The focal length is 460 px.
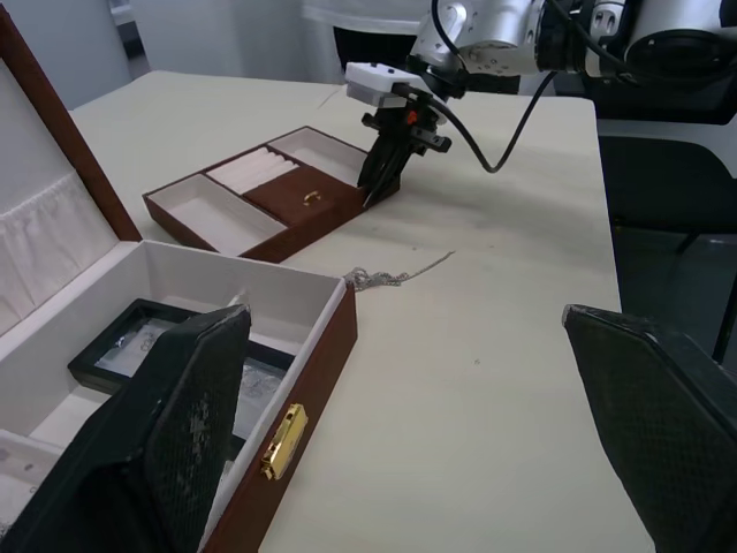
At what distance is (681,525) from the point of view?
2.59 inches

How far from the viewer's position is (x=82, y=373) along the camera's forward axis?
28.7cm

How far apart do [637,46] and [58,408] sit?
452mm

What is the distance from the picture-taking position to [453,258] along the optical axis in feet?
1.29

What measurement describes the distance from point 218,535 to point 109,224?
24.5cm

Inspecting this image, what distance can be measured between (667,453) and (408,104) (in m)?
0.38

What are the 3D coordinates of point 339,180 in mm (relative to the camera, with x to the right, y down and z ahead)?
(-29, -95, 454)

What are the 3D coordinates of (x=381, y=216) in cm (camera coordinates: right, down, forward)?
(1.3, -5.9, 45.1)

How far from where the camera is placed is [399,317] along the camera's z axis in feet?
1.13

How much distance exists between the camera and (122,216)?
32.9cm

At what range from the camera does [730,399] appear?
6.2 cm

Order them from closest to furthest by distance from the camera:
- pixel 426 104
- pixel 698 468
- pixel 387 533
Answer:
pixel 698 468 < pixel 387 533 < pixel 426 104

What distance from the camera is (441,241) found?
413mm

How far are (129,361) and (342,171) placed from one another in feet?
0.95

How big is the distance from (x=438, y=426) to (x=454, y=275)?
0.14m

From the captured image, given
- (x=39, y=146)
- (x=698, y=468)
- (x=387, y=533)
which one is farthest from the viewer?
(x=39, y=146)

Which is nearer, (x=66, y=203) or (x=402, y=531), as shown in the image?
(x=402, y=531)

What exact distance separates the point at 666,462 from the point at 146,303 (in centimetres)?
33.3

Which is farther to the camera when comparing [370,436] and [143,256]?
[143,256]

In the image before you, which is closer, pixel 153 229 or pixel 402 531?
pixel 402 531

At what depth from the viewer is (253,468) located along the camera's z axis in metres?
0.20

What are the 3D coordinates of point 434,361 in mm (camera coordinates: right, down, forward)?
(46, 59, 311)

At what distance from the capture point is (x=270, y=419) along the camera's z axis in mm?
218
